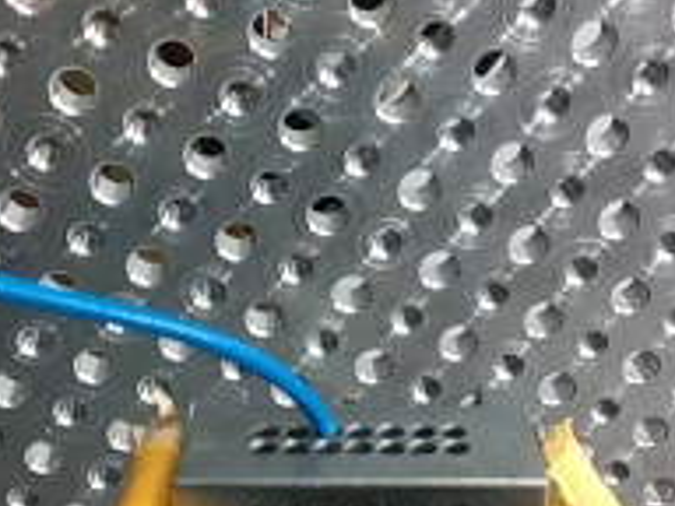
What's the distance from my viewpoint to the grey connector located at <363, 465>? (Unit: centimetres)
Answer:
11.7 centimetres
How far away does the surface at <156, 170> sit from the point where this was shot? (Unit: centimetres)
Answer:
21.7 centimetres
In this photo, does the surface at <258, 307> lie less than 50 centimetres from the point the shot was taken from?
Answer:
yes
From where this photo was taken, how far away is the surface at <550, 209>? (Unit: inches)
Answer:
9.0 inches
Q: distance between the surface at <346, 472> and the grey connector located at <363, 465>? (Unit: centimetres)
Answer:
0.2 centimetres
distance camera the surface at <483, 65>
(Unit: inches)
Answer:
8.4 inches
